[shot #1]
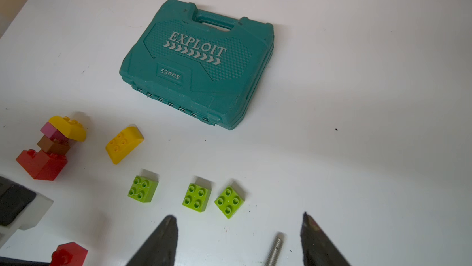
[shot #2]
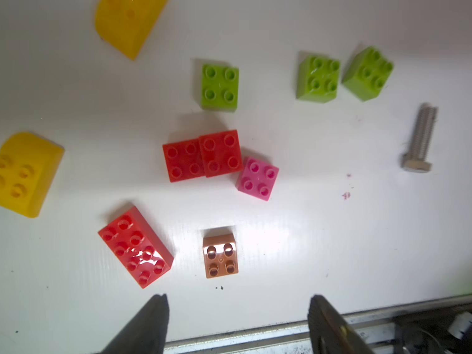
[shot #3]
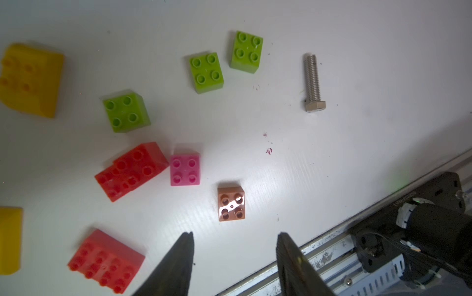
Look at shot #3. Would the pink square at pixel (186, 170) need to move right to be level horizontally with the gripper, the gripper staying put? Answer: yes
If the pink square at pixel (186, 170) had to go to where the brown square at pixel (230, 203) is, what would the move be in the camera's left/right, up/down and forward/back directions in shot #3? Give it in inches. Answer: right 1.9 inches; down 1.5 inches; forward 0.4 inches
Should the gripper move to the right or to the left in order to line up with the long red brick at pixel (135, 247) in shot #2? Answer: left
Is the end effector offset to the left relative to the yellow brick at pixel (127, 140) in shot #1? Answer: no
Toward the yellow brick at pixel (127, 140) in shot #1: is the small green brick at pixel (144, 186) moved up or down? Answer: up
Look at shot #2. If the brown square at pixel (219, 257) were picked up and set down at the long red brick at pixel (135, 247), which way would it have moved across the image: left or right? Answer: left
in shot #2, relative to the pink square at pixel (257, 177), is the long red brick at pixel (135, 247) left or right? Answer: left
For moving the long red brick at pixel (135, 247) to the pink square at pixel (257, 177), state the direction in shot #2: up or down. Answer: up
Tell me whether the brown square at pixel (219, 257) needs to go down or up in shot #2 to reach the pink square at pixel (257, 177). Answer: up
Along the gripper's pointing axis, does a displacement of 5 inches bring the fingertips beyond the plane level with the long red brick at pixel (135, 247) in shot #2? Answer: yes
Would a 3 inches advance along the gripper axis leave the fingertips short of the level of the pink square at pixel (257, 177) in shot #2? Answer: yes
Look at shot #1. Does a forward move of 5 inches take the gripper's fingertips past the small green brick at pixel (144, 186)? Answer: no
